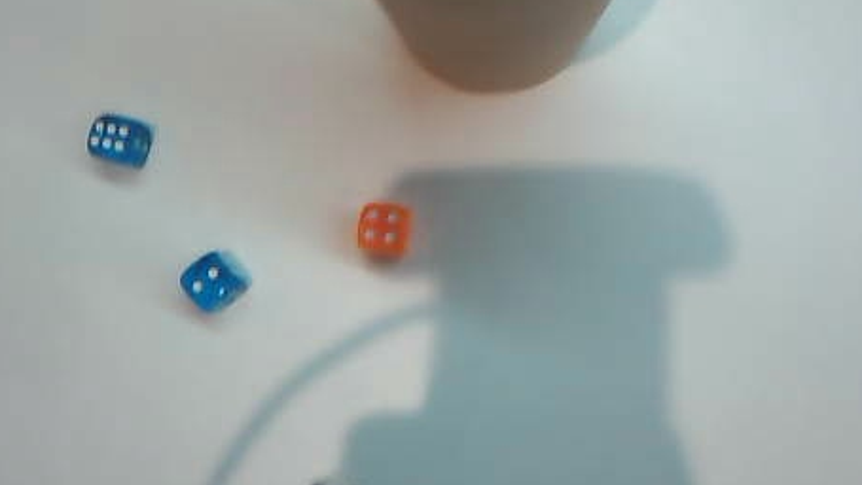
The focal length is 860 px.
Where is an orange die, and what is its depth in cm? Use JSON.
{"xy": [385, 228], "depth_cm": 20.6}
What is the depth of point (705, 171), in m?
0.213
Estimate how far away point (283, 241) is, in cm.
21.9
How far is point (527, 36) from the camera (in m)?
0.173
